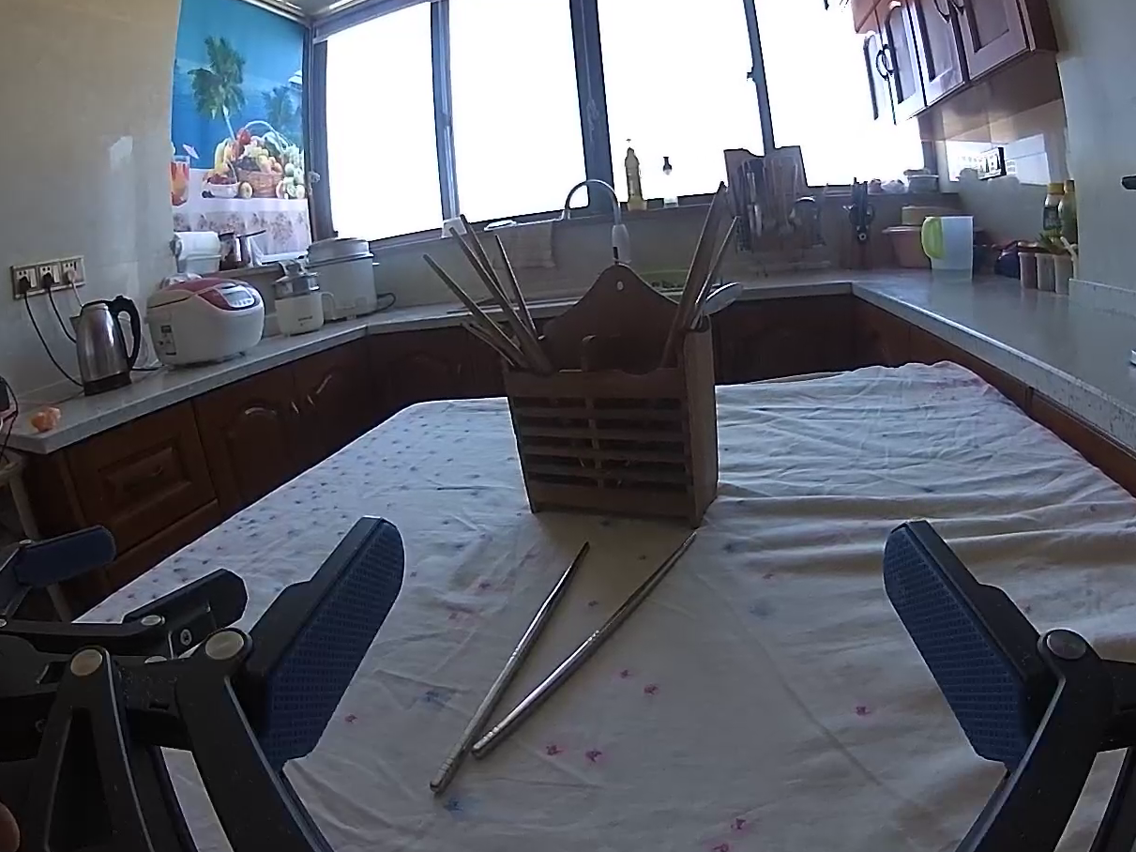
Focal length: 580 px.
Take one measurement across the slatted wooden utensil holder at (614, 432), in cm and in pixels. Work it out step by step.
Real size ~ 19.0 cm
Edges: (604, 272), (614, 514)
Apparent size = sqrt((614 - 604)**2 + (514 - 272)**2) = 242 px
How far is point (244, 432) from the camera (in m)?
1.117
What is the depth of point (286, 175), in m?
2.110
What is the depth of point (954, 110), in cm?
133.4
